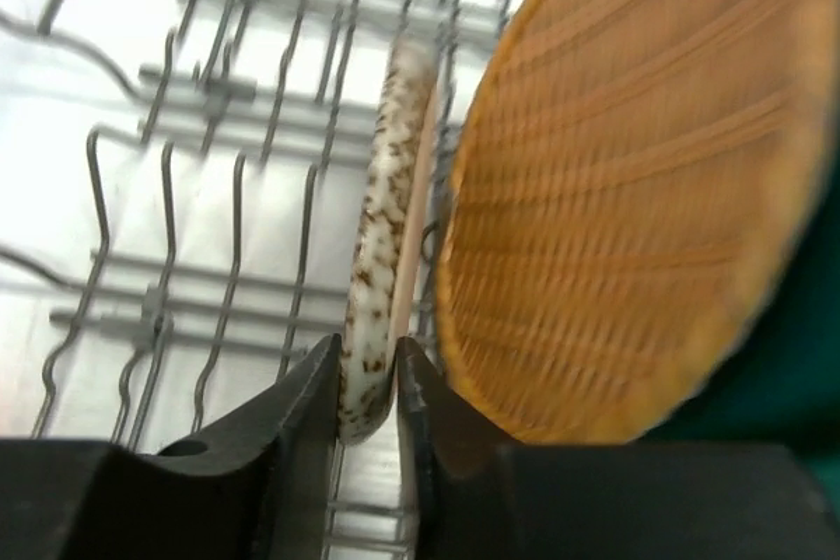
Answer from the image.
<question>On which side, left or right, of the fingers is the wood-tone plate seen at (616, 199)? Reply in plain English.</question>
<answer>For alignment with the wood-tone plate seen at (616, 199), the direction of travel is right.</answer>
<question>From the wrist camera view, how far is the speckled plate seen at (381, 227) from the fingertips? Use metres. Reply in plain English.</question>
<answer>The Euclidean distance from the gripper fingertips to the speckled plate seen at (381, 227) is 0.036 m.</answer>
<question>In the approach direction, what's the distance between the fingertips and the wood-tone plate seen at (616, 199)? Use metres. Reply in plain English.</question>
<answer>The gripper's remaining advance to be level with the wood-tone plate seen at (616, 199) is 0.039 m.</answer>
